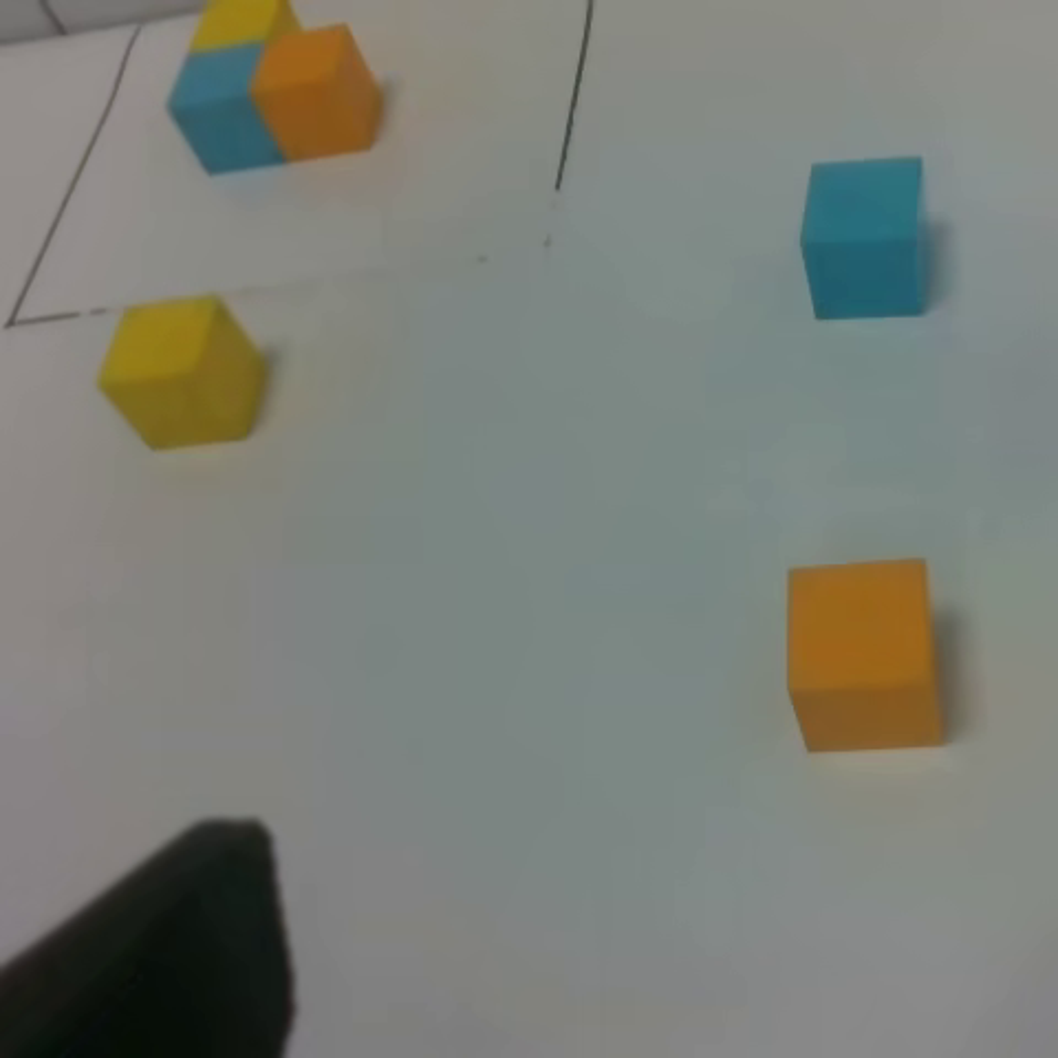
**Asked which side of the yellow cube located at (184, 373) the orange cube located at (865, 671) is on, which answer would be a lie, left or right?**
left

**Coming at the blue cube located at (865, 219) from the side opposite the yellow cube located at (184, 373): is that the right or left in the camera image?**
right

**In the picture, is moving to the blue cube located at (865, 219) from the centre a move away from or towards the left edge?**
away from

**If this photo were flipped horizontally, which side would the orange cube located at (865, 671) be on, left or right?**
left

